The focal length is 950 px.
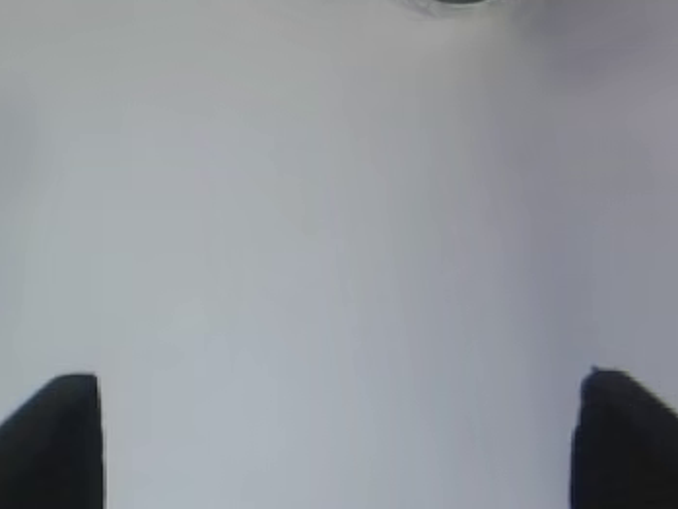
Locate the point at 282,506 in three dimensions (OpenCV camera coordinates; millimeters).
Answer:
(-24, 105, 411)

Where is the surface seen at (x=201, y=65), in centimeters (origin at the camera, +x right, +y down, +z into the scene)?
(-6.2, -8.6, 42.6)

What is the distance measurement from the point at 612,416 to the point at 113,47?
0.366 meters

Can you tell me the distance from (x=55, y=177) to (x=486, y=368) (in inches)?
8.15

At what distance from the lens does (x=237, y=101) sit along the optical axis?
0.425 metres

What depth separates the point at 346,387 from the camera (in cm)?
41.4

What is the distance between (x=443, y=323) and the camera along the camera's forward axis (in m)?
0.415

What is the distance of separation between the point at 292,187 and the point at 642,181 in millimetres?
152

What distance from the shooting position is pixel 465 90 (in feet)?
1.388

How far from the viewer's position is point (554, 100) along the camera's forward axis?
1.385ft

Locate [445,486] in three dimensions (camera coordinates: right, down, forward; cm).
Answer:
(4.5, 9.7, 41.0)

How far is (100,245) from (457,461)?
180 millimetres

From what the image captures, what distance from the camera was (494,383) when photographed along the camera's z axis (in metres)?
0.413

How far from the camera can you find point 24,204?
423 millimetres

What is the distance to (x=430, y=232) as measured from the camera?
418 mm

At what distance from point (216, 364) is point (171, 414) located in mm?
28

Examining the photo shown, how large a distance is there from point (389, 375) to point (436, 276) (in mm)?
47

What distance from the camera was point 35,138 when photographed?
425 millimetres
